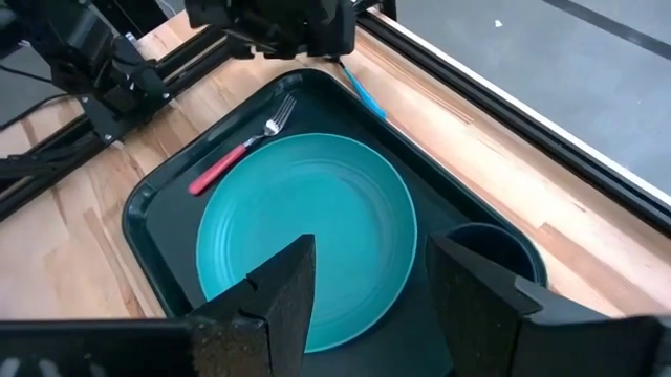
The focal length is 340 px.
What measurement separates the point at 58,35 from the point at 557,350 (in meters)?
0.53

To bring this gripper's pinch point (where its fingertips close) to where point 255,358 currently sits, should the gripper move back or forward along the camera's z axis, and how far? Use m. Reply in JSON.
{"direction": "back", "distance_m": 0.058}

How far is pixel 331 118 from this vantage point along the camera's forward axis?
487mm

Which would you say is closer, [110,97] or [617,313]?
[617,313]

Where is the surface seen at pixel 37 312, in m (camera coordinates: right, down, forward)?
(-0.392, 0.159, 0.434)

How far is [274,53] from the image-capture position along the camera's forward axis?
385mm

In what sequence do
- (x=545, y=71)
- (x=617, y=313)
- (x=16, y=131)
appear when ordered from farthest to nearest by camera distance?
(x=545, y=71), (x=16, y=131), (x=617, y=313)

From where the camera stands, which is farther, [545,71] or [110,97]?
[545,71]

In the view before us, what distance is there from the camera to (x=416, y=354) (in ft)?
1.14

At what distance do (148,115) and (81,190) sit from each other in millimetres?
148

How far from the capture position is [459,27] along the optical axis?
1741 millimetres

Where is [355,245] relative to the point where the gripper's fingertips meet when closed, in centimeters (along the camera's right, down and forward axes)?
(0.7, 4.7, 28.8)

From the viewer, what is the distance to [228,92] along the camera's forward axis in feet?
1.77

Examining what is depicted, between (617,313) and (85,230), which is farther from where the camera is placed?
(85,230)

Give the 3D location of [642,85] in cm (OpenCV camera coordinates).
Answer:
(129.6, -45.0, 144.7)

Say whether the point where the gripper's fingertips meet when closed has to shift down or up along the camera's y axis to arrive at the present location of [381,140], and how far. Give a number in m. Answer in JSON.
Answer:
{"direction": "up", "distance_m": 0.085}

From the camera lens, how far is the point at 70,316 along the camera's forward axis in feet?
1.39

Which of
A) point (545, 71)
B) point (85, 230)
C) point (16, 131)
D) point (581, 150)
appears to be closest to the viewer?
point (581, 150)

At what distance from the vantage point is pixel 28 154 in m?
0.49

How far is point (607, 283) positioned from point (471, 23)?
1735mm

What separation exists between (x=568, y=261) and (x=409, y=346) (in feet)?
0.64

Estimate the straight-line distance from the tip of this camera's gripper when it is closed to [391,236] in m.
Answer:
0.28

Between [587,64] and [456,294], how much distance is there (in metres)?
1.92

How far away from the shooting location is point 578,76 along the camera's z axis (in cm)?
151.6

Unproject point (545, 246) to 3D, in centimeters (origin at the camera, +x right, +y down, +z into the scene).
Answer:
(22.6, 6.3, 37.2)

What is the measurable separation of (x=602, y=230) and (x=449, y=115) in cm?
22.2

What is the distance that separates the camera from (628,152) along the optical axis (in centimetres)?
134.0
